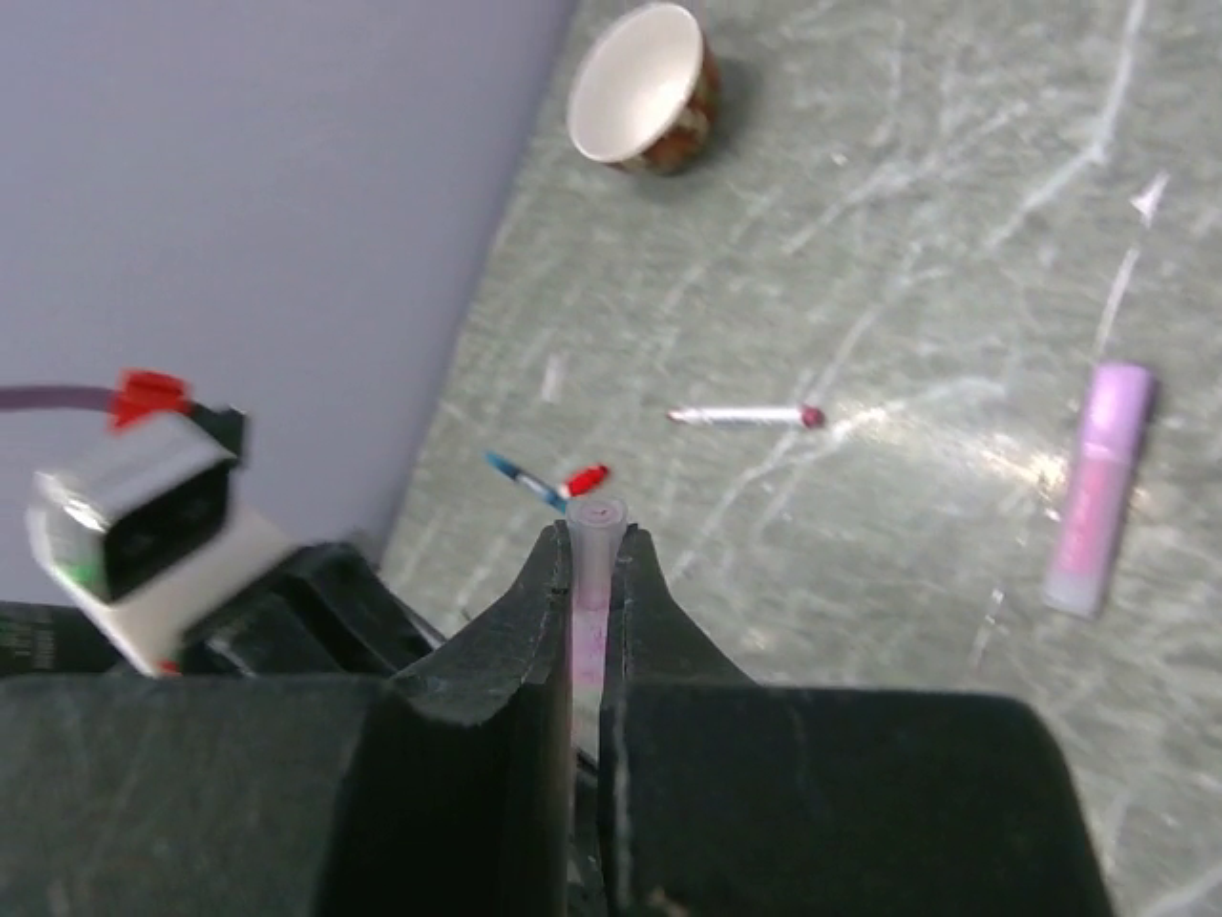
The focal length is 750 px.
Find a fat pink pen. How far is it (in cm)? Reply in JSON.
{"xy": [1121, 386], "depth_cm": 34.1}
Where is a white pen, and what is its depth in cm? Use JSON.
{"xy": [804, 415], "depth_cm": 45.1}
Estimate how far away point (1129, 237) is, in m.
0.37
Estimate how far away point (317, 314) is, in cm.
63.1
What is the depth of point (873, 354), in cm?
43.9
